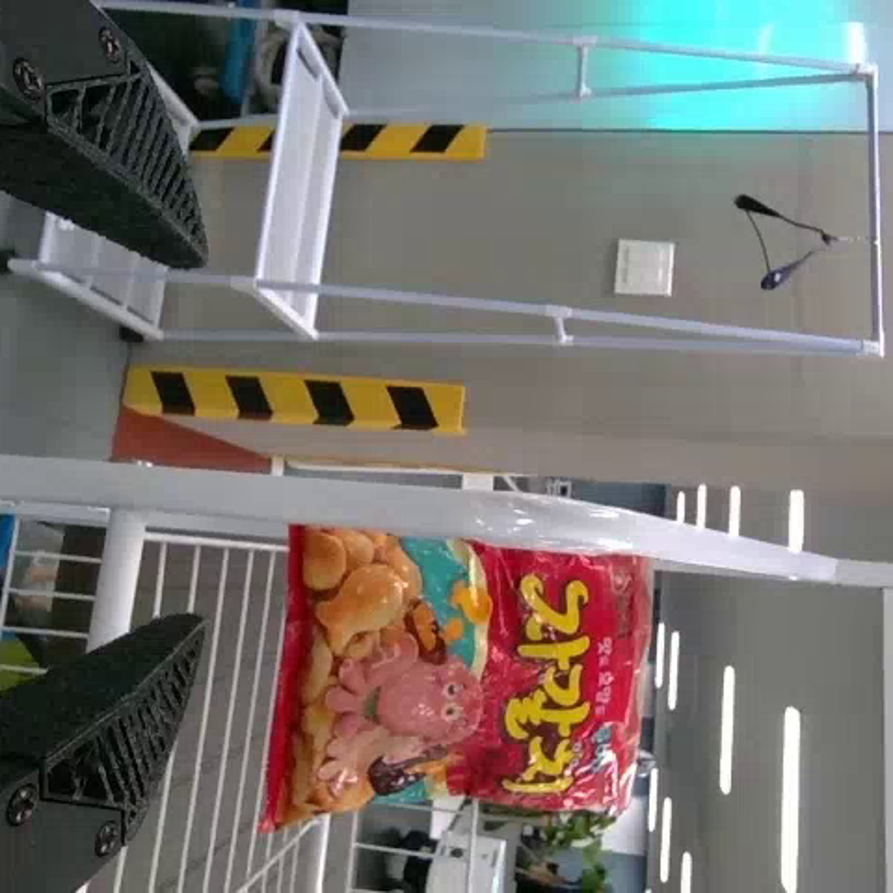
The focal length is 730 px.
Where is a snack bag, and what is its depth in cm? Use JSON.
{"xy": [453, 665], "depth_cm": 38.1}
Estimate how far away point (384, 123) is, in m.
1.734
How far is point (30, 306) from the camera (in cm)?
135.8
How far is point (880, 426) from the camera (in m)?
1.439
